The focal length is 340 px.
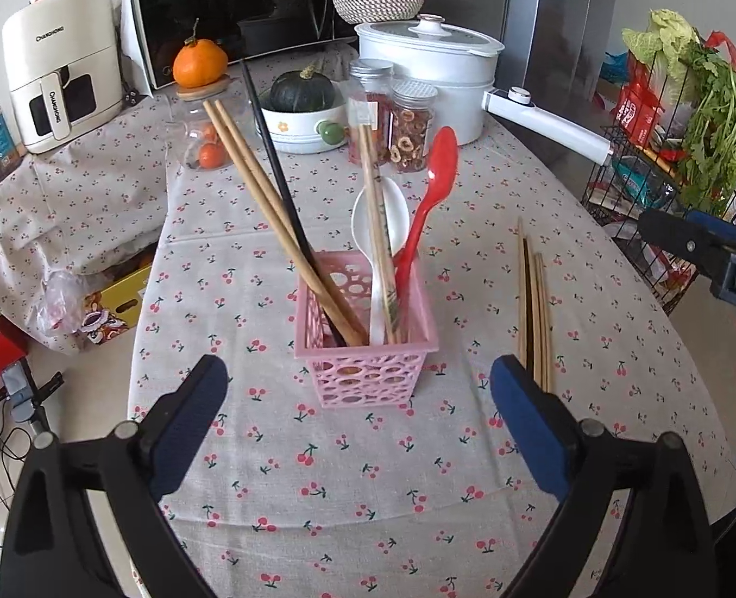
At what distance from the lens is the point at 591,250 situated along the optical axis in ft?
1.183

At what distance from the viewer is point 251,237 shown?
1.161 feet

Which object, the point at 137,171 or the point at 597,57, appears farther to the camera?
the point at 597,57

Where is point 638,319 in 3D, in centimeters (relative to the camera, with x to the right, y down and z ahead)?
(31.4, 3.3, 29.3)

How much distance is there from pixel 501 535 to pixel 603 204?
0.574m

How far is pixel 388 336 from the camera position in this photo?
223 millimetres

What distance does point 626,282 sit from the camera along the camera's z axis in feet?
1.064

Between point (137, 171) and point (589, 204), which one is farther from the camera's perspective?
point (589, 204)

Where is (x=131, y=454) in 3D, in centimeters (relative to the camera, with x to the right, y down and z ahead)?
(-5.6, 3.9, 5.9)

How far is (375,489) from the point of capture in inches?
8.38

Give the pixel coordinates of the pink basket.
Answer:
[367, 349]

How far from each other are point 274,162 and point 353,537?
24.9 centimetres

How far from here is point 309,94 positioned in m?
0.404

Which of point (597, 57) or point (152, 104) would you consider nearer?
point (152, 104)

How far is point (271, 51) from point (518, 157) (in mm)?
491

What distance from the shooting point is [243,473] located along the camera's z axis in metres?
0.213

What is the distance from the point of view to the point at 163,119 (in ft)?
1.495

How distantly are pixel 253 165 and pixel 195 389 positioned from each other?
0.123 m
